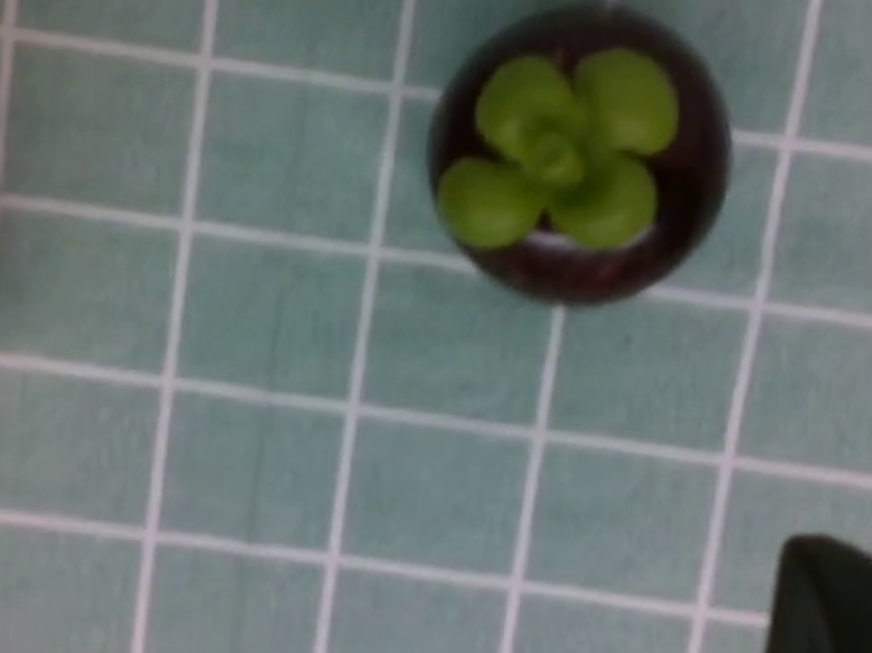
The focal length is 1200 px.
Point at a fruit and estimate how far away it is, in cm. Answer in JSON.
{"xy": [493, 206], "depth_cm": 24.4}
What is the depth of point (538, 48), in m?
0.25
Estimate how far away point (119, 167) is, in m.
0.30
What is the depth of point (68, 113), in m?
0.30
